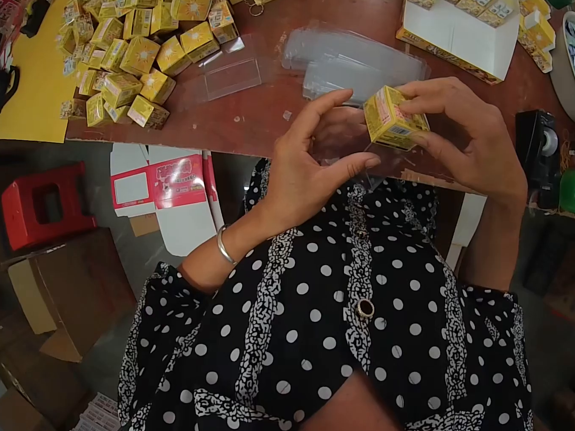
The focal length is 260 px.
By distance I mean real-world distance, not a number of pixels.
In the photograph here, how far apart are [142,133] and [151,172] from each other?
49.2 cm

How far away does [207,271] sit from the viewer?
31.9 centimetres

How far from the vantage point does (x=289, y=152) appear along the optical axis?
233mm

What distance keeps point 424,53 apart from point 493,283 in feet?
1.225

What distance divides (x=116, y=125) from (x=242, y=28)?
27.6 centimetres

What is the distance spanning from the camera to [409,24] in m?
0.319

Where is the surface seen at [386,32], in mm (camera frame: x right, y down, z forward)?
(150, -296, 327)

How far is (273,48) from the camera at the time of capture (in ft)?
1.145

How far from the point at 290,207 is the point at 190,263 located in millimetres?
174

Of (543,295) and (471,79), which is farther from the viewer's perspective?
(543,295)

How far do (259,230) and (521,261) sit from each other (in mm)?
1383

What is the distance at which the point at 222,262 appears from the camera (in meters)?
0.315

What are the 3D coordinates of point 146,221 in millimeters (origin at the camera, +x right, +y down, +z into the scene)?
(-541, 29, 899)

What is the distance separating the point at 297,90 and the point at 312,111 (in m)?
0.163

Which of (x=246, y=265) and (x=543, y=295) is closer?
(x=246, y=265)

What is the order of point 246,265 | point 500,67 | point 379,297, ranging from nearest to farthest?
point 379,297 < point 246,265 < point 500,67

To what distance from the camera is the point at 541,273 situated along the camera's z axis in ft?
2.988

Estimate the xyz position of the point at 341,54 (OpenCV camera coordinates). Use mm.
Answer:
(73, -239, 332)

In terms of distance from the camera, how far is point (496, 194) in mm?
189

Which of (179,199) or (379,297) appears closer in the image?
(379,297)

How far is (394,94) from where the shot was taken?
0.211 meters

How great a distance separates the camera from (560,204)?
349 millimetres

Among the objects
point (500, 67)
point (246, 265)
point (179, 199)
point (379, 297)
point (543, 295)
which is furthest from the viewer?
point (543, 295)
